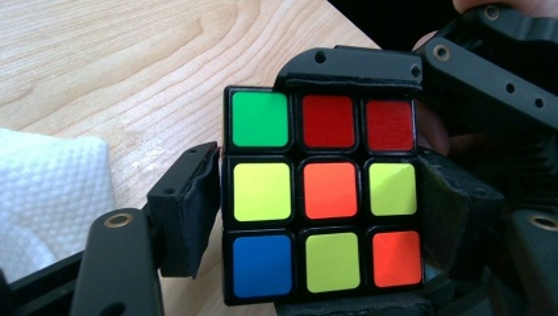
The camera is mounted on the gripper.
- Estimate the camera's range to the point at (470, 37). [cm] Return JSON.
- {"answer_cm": 9.5}
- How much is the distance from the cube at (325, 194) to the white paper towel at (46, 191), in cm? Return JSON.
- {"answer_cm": 13.1}
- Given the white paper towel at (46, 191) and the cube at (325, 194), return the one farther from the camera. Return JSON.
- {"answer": "white paper towel"}
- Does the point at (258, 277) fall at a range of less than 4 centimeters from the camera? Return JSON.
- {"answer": false}
